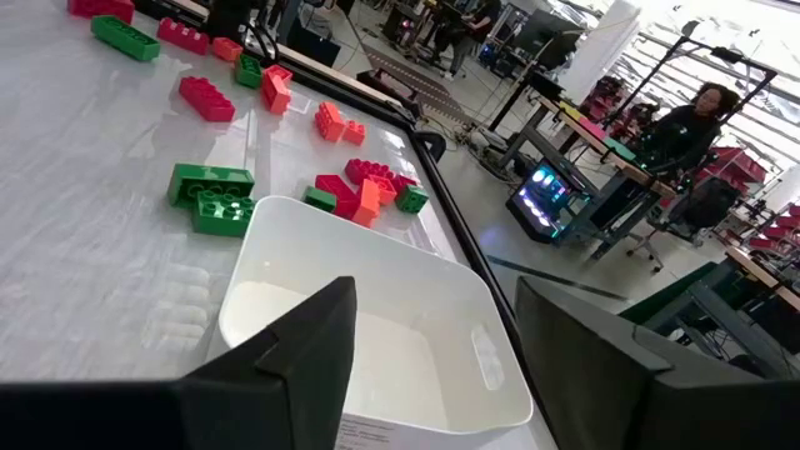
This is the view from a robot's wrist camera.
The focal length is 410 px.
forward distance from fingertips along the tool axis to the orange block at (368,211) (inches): 13.0
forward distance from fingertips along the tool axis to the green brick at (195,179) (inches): 9.2
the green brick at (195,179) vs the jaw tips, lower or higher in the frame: higher
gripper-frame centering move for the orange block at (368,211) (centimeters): left by 4.6, then down by 8.7
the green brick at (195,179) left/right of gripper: left
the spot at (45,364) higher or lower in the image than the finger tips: lower
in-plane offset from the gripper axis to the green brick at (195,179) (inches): left by 7.1, then down by 1.0
